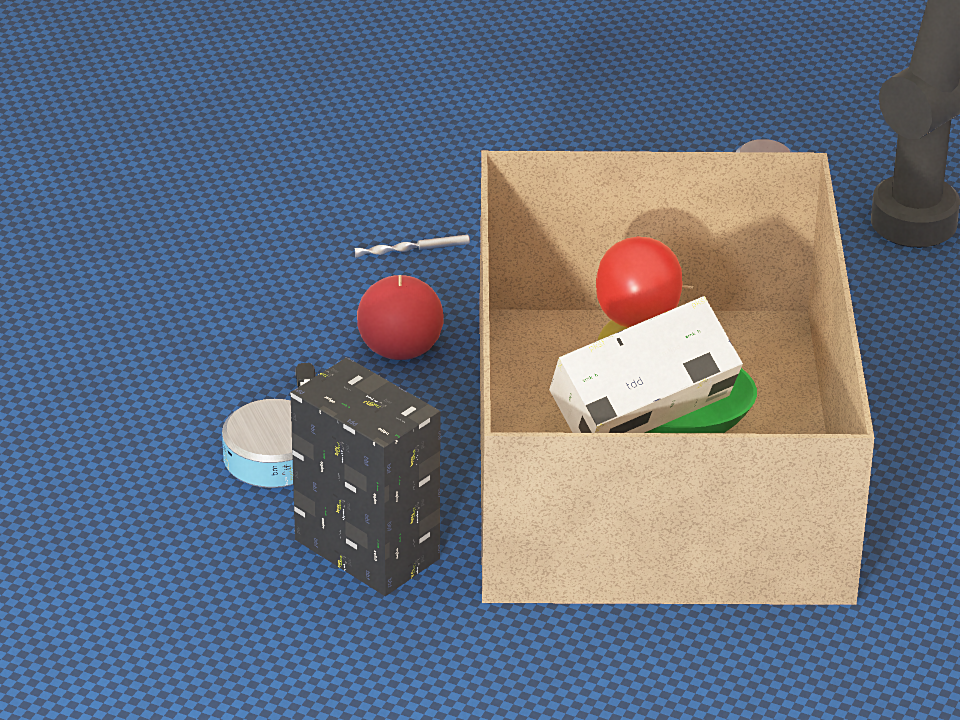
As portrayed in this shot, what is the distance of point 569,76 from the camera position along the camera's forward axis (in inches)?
126.02

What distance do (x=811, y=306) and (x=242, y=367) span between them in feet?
1.67

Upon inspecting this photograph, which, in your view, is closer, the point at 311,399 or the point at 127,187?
the point at 311,399

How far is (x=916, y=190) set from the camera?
2.95 meters

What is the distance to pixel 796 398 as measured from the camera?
277.8 cm

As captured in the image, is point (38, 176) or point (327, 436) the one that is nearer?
point (327, 436)

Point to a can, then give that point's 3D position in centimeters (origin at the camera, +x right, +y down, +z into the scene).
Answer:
(260, 443), at (-18.3, 7.0, 266.8)

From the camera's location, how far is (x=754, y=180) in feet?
9.17

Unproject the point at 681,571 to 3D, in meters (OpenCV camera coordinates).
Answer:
(0.160, 0.168, 2.545)

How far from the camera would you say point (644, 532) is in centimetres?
252.0

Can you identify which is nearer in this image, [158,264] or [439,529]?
[439,529]

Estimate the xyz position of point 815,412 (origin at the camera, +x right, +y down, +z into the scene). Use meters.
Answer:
(0.289, 0.045, 2.762)

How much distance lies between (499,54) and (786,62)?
0.29 meters

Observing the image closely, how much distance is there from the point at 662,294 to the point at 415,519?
308 millimetres

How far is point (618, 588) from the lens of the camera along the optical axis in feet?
8.38

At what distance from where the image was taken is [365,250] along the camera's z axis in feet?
9.65

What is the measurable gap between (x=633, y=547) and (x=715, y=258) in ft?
1.33

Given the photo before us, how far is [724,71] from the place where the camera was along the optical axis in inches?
126.44
